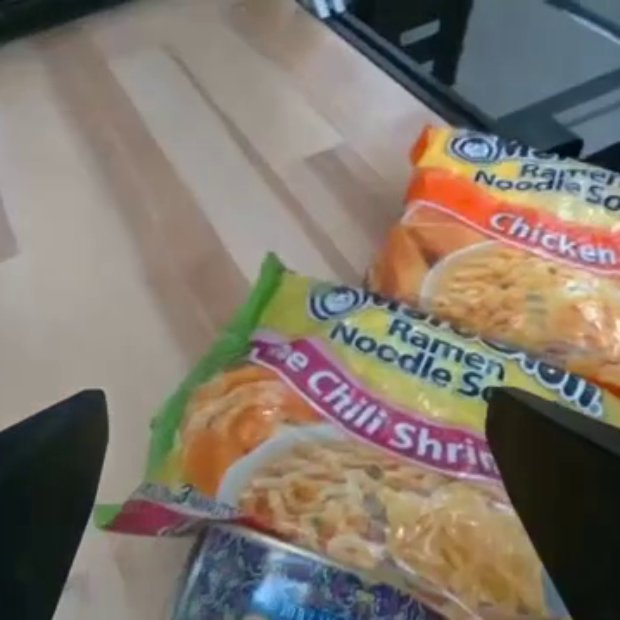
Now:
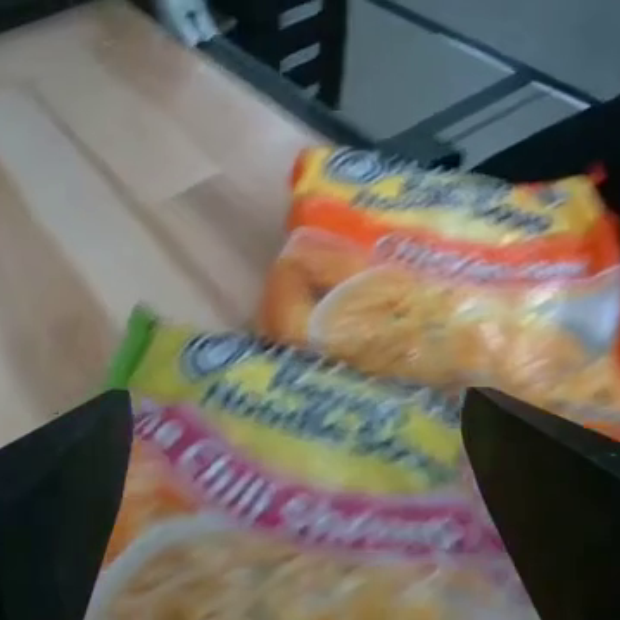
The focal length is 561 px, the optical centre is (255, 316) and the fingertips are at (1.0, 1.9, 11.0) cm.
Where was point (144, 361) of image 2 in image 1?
[275, 299]
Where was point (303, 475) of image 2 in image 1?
[412, 406]
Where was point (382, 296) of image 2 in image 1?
[491, 267]
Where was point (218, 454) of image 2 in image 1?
[340, 381]
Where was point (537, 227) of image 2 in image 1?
out of view
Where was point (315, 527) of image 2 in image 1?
[419, 448]
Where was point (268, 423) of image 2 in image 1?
[384, 362]
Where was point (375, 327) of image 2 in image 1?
[482, 294]
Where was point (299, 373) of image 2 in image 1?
[410, 326]
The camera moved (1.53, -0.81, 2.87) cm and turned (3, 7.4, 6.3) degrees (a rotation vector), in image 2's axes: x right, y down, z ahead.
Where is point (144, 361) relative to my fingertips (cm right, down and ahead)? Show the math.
Same point in image 1: (275, 299)
Lens distortion: small
Corrected for the turn = (275, 299) rotated by (-3, -7.4, -6.3) degrees = (202, 330)
Disparity in x = 202 - 144 = 58 px
Pixels from centre = 202 - 255 = -53 px
Depth = (focal length · move right - pixels from centre · move ahead) / disparity = (561 · 1.53 - (-53) · 2.87) / 58 = (858.33 - (-152.11)) / 58 = 1010.44 / 58 = 17.4 cm
Right of the camera = (x - centre x) · depth / focal length = (144 - 255) · 17.4 / 561 = -3.4 cm
Down from the camera = (y - centre y) · depth / focal length = (361 - 316) · 17.4 / 561 = 1.4 cm
From the fingertips = (right, down, depth) - fingertips = (-3.4, 1.4, 17.4) - (1.0, 1.9, 11.0) = (-4.4, -0.5, 6.4) cm
Between the fingers? no
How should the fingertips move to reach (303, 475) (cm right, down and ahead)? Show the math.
Same point in image 1: (412, 406)
Lens distortion: small
Corrected for the turn = (412, 406) rotated by (-3, -7.4, -6.3) degrees = (348, 420)
Disparity in y = 420 - 475 = -55 px
Pixels from centre = 420 - 316 = 104 px
Depth = (focal length · move down - pixels from centre · move ahead) / disparity = (561 · (-0.81) - 104 · 2.87) / (-55) = (-454.41 - 298.48) / (-55) = -752.89 / (-55) = 13.7 cm
Right of the camera = (x - centre x) · depth / focal length = (303 - 255) · 13.7 / 561 = 1.2 cm
Down from the camera = (y - centre y) · depth / focal length = (475 - 316) · 13.7 / 561 = 3.9 cm
From the fingertips = (right, down, depth) - fingertips = (1.2, 3.9, 13.7) - (1.0, 1.9, 11.0) = (0.2, 2.0, 2.7) cm
Between the fingers? no
